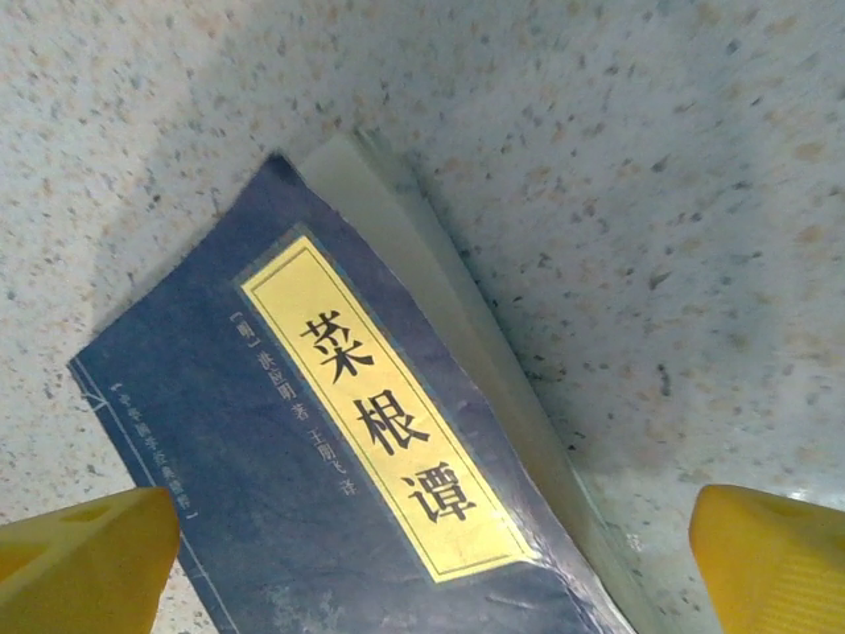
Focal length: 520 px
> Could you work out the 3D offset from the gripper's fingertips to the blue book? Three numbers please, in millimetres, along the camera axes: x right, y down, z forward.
[-19, 11, 42]
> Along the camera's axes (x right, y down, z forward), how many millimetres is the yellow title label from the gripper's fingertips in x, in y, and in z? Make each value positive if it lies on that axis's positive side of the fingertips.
[6, 13, 33]
